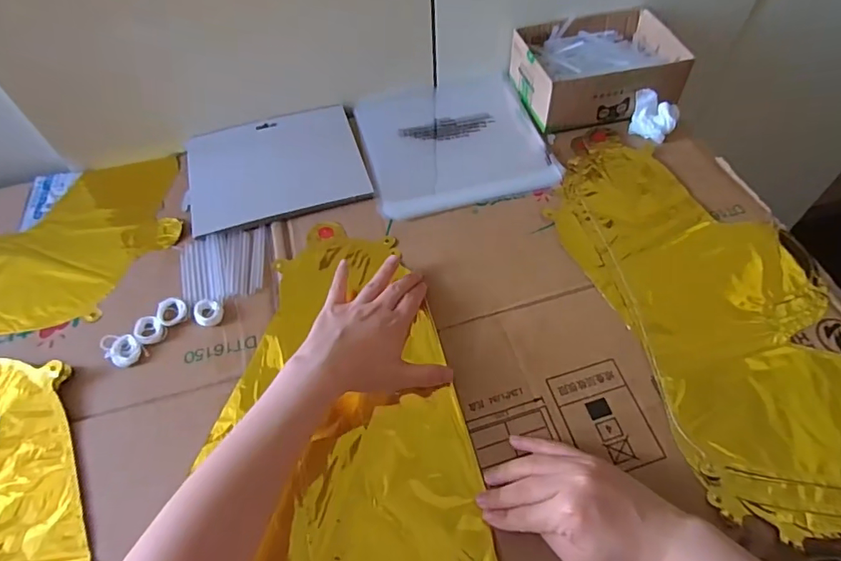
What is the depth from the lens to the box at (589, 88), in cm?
64.2
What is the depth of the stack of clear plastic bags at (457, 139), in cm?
62.1
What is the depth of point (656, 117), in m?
0.586
